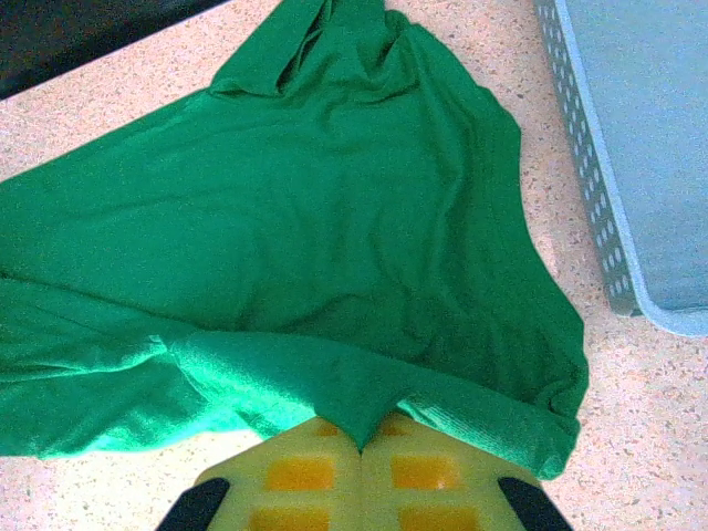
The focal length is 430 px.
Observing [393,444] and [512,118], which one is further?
[512,118]

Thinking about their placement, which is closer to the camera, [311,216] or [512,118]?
[512,118]

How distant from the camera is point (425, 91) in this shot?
0.994ft

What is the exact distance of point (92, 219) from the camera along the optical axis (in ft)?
1.292

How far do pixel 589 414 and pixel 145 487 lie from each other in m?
0.327

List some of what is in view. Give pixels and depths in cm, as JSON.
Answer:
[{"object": "white basket", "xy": [642, 144], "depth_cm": 27.1}]

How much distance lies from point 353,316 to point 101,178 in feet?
0.901

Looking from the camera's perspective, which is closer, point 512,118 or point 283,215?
point 512,118

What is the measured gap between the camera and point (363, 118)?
327 millimetres

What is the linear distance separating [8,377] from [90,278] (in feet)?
0.347

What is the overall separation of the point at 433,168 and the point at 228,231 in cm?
16.8

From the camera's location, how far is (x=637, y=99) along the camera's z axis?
276 mm

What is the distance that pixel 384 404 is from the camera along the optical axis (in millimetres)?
89

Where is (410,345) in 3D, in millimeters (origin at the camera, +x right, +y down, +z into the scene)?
(37, 50, 288)

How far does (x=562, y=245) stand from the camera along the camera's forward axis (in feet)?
0.916

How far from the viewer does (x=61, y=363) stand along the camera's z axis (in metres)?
0.356

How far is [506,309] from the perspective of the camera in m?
0.276

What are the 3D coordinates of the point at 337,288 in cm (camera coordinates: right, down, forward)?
(-1.3, 1.3, 31.2)
